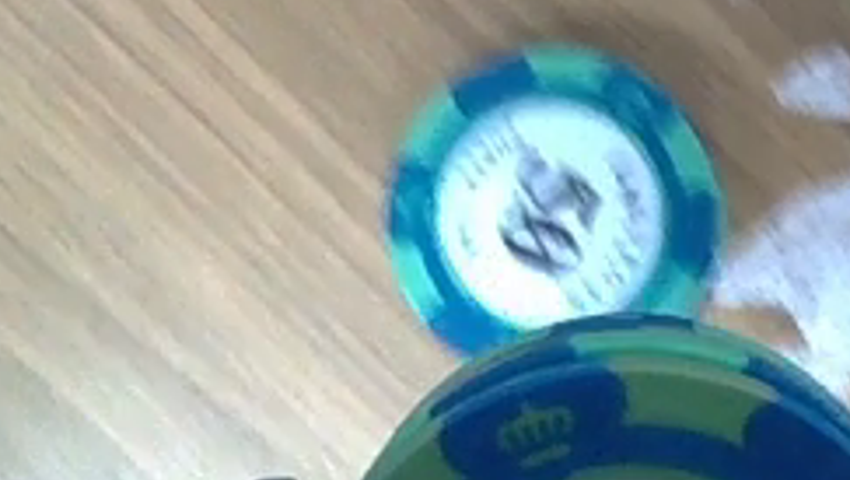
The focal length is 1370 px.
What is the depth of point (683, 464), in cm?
8.1
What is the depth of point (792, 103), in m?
0.18
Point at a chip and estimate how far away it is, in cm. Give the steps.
Pixel: (557, 197)
Edges: (389, 221), (709, 161)
Span in pixels = √((709 − 389)² + (221 − 161)²) = 326 px
True span ≈ 3.9 cm
Distance = focal length × true span / span in pixels = 1370 × 3.9 / 326 = 16.4 cm
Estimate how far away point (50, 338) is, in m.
0.18
